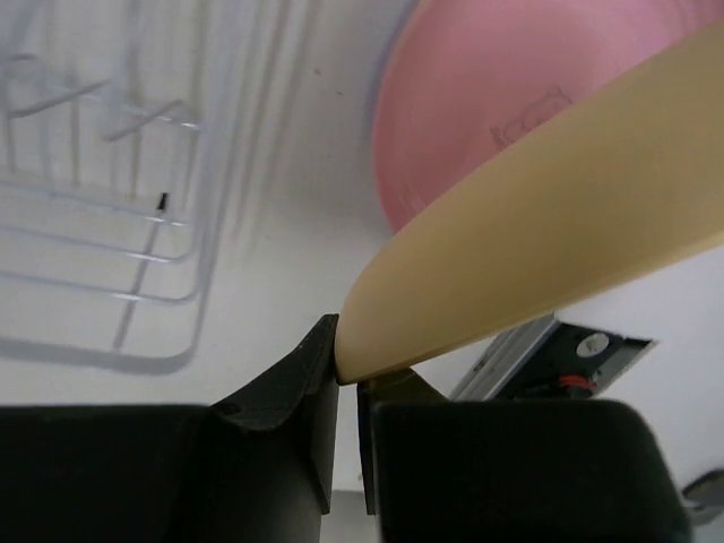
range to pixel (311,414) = 2.9 inches
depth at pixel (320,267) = 12.4 inches
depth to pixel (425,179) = 10.2 inches
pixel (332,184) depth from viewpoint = 10.8 inches
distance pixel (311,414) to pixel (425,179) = 8.1 inches
